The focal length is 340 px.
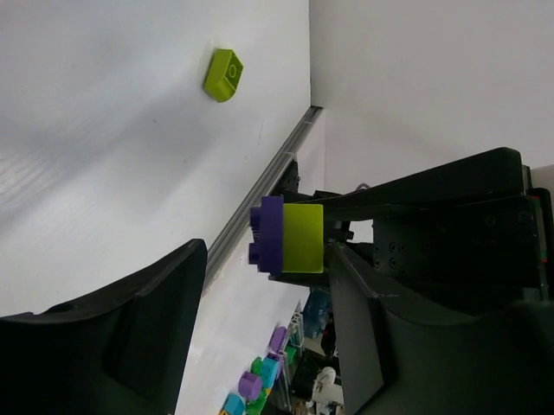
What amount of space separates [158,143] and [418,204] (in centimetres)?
24.0

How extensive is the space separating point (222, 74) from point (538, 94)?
575 mm

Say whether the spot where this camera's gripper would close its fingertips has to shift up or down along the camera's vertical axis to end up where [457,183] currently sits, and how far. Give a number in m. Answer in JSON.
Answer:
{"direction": "up", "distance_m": 0.030}

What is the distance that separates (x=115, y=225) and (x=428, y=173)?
0.812 feet

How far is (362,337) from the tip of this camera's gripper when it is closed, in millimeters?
72

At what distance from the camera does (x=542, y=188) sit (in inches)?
6.17

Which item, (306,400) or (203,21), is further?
(306,400)

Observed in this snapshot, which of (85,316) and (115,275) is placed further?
(115,275)

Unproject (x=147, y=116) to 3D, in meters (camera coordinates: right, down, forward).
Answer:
(-0.113, -0.083, 0.296)

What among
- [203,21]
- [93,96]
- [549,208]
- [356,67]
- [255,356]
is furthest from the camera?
[255,356]

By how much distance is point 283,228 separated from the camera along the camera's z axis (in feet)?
0.517

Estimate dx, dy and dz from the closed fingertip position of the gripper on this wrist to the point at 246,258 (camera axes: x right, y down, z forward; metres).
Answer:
(-0.044, 0.062, 0.406)

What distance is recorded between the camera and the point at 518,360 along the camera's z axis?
34 mm

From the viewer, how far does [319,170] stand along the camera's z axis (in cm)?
86.5

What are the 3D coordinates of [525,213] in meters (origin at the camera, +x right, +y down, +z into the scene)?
(0.111, 0.001, 0.150)

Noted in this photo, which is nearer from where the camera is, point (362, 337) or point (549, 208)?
point (362, 337)

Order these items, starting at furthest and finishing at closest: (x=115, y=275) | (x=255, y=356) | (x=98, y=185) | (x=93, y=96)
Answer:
(x=255, y=356) → (x=115, y=275) → (x=98, y=185) → (x=93, y=96)

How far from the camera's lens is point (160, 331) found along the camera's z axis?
95mm

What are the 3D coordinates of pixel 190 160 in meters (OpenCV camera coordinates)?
(-0.094, -0.055, 0.369)

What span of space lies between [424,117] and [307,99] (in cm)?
24.7

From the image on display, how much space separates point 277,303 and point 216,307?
32.5 centimetres

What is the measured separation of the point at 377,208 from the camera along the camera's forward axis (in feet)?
0.601

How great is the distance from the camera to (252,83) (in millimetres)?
459

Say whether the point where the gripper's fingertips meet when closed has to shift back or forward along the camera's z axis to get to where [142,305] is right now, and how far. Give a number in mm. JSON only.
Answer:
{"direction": "back", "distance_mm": 67}

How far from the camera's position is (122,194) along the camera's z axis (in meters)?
0.290

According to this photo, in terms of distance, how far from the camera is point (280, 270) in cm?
14.7

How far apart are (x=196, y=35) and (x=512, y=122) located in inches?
24.09
